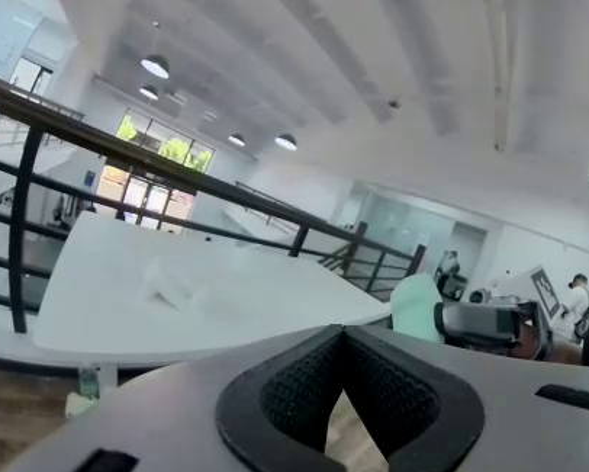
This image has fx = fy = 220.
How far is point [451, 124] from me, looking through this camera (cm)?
336.7

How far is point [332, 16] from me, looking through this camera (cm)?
245.7

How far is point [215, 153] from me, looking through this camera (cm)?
707.0

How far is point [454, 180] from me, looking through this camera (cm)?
342.8

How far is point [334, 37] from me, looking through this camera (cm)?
290.8

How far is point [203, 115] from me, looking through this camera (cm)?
641.9

